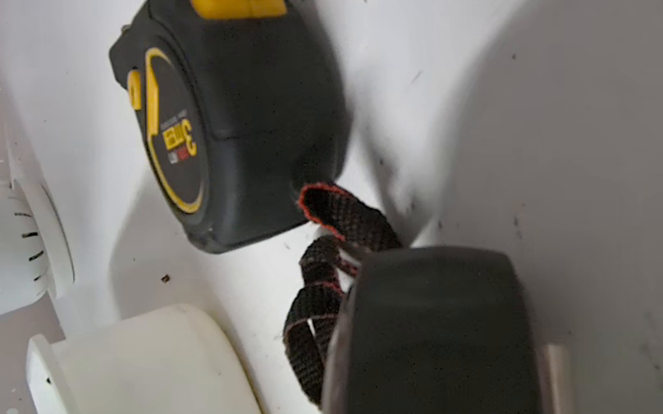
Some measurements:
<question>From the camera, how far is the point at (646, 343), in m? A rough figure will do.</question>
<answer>Roughly 0.09 m.</answer>
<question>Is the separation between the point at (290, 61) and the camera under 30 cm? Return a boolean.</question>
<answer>True</answer>
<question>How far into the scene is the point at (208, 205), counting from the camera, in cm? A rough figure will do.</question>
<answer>Roughly 14 cm.</answer>
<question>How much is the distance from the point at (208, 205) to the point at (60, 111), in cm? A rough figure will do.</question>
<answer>Roughly 34 cm.</answer>
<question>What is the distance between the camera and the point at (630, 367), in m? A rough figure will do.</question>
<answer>Roughly 0.09 m.</answer>
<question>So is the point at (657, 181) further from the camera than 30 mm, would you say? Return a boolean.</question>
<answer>True</answer>
